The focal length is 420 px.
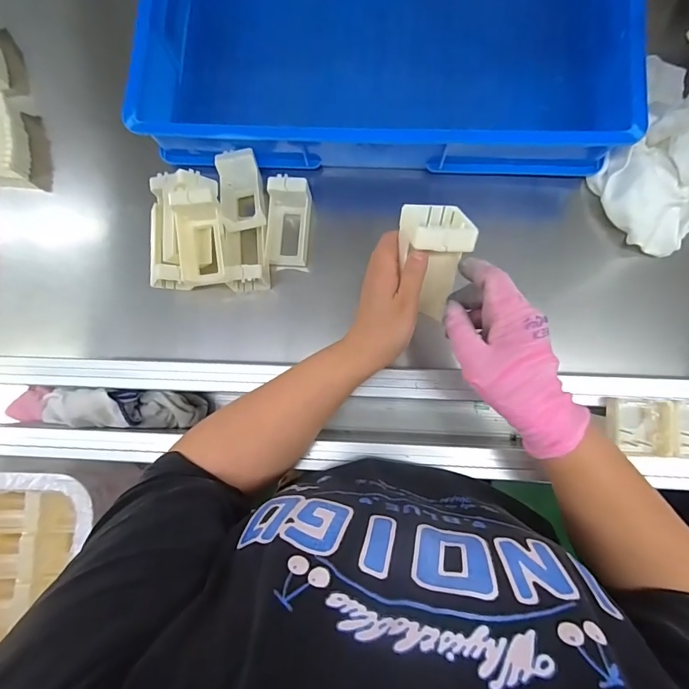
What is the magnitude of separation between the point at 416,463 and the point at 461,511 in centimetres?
9.7

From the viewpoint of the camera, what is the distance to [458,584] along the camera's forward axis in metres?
0.240

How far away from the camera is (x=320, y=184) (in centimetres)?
60.9

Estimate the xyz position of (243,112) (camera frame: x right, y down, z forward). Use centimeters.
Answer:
(-14.2, -32.6, 59.5)

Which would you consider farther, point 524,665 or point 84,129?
point 84,129

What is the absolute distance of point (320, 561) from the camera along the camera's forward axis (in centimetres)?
24.0

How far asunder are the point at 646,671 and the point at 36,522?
587 mm

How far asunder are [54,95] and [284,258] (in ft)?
5.038

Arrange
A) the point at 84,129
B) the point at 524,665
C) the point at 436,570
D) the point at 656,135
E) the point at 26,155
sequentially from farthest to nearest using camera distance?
the point at 84,129 > the point at 26,155 > the point at 656,135 > the point at 436,570 > the point at 524,665

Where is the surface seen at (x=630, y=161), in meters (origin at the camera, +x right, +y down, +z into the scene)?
(0.357, -0.229, 0.530)

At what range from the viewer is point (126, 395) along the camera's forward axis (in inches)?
17.94

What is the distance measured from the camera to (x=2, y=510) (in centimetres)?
57.2

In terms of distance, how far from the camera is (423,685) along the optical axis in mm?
193

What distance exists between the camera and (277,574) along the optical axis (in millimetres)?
228

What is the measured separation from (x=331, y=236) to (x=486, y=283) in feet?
1.157

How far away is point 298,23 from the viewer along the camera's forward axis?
0.627 metres

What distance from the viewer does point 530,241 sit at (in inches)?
24.71

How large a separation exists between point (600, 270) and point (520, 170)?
18.8cm

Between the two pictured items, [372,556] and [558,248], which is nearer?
[372,556]

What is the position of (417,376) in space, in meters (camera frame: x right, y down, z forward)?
(0.074, 0.032, 0.426)

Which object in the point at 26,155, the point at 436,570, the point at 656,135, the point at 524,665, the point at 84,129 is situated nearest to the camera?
the point at 524,665

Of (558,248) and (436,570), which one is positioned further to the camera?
(558,248)

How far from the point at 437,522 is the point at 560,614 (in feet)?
0.272
